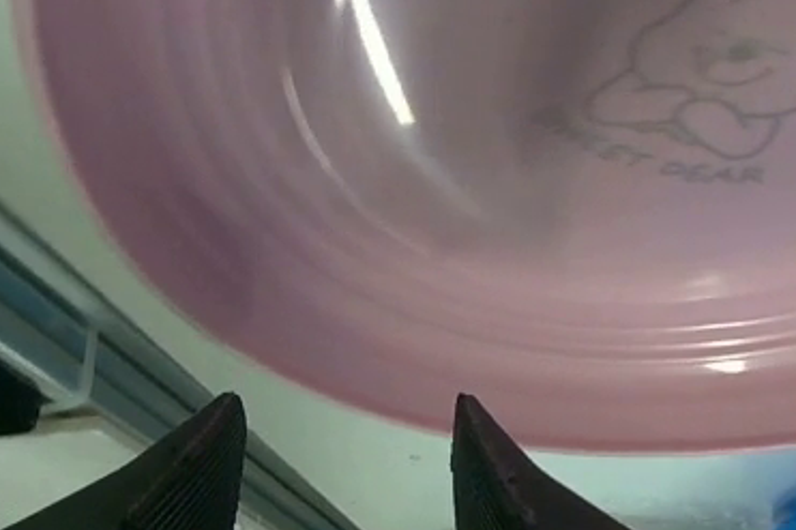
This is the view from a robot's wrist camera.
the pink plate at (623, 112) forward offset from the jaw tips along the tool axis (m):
0.033
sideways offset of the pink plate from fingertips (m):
right 0.047
